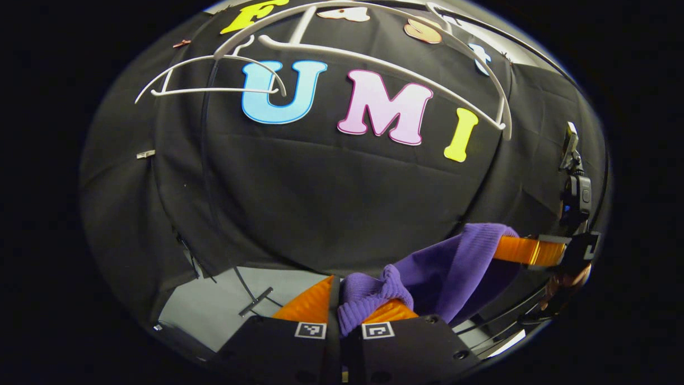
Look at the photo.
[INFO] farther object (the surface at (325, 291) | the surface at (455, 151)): The surface at (455, 151).
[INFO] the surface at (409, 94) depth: 0.56 metres.
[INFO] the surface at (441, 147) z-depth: 0.67 metres.
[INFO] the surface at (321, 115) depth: 0.60 metres.
